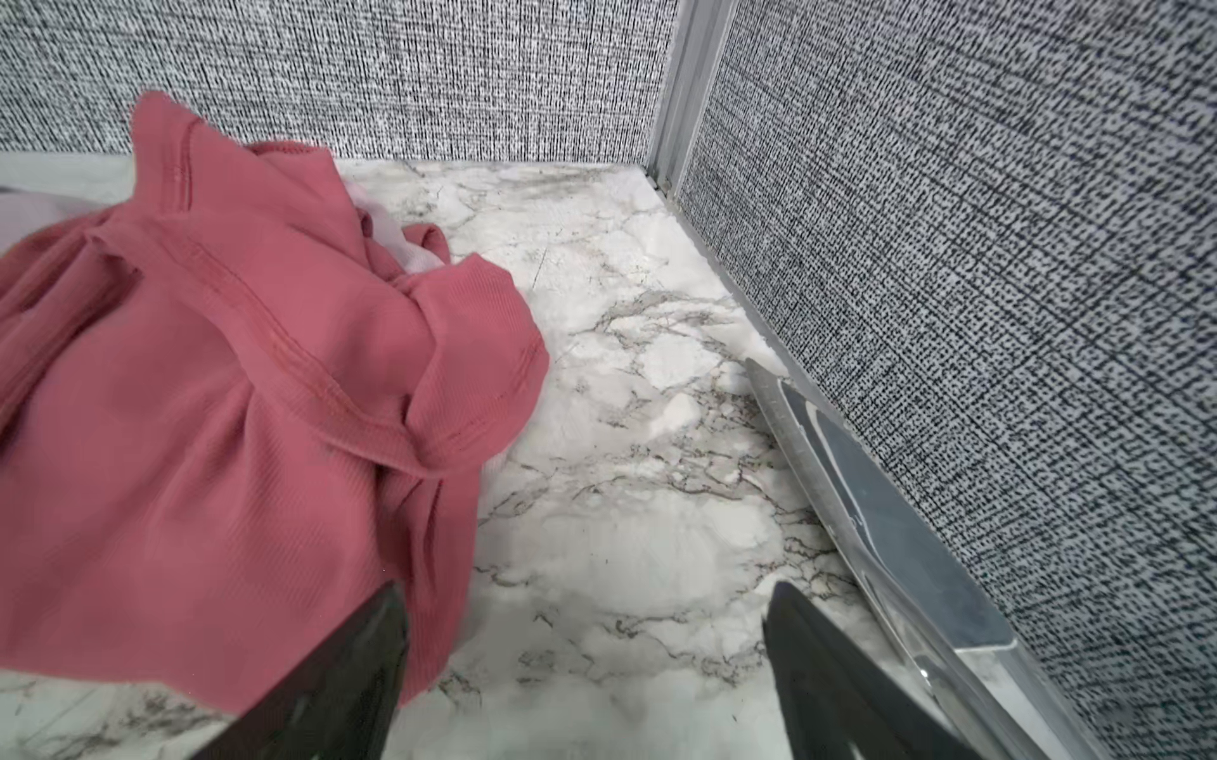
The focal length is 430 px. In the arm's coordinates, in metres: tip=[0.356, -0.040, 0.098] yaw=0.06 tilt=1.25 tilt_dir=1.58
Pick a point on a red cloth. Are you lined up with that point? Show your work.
Red cloth: pixel (260, 399)
Where the gripper would land if lowered vertically: (554, 690)
Gap right in the image: about -0.111 m
Gap up in the image: about 0.068 m
Image right, in the arm's axes = (cos(yaw), sin(yaw)) = (cos(0.06), sin(0.06)) = (0.998, 0.060)
Image up, in the arm's axes = (-sin(yaw), cos(yaw)) = (-0.060, 0.998)
Move = gap right * image right + gap up * image up = -0.111 * (0.998, 0.060) + 0.068 * (-0.060, 0.998) = (-0.115, 0.061) m
Goal = tip + move = (0.356, -0.040) + (-0.115, 0.061) = (0.241, 0.021) m
Length of the move = sqrt((-0.115)^2 + 0.061^2) = 0.130 m
Lined up (within 0.02 m)? 0.130 >= 0.02, so no
